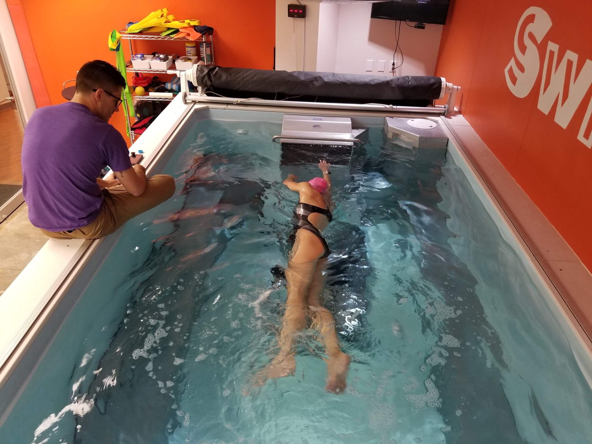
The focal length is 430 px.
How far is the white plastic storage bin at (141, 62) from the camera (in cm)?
416.8
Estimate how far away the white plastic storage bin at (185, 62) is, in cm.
414.5
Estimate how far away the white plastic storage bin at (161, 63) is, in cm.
415.2
